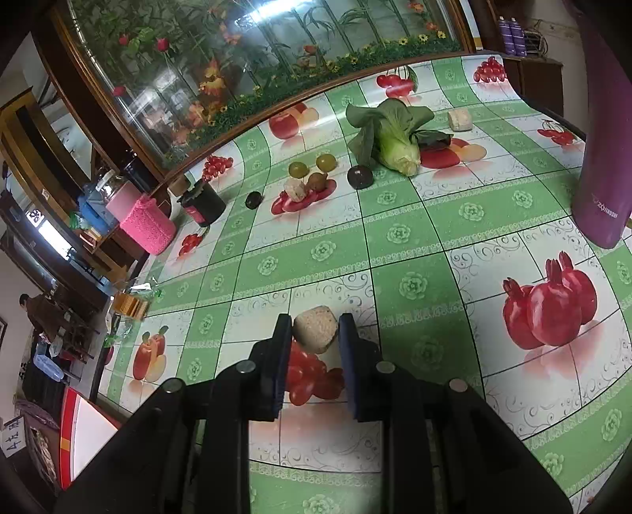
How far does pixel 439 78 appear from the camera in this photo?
0.28 m

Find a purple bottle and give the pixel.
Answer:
(604, 158)

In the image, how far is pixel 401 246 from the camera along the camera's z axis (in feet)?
0.59

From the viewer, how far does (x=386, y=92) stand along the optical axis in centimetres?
31.5

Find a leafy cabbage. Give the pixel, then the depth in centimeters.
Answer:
(389, 134), 22.2 centimeters

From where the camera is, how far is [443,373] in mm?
113

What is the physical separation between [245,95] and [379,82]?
94.1cm

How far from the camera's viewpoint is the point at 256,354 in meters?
0.09

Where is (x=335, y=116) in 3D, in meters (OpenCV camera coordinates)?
(0.037, -0.243, 0.356)

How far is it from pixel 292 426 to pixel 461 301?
0.13 m

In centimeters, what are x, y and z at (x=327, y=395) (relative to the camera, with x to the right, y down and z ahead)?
(0.9, 8.3, 13.4)

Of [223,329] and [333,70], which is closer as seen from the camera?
[223,329]

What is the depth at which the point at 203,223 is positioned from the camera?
36.1cm

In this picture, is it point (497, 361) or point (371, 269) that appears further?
point (371, 269)

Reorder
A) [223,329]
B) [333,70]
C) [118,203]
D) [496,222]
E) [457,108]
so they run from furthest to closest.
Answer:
[333,70], [118,203], [457,108], [223,329], [496,222]

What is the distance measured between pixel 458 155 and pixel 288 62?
104.7 centimetres

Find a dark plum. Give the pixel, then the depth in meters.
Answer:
[361, 177], 0.239 meters

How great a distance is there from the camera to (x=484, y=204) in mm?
167

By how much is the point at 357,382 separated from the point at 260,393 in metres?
0.03

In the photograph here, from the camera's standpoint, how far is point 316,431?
4.77 inches
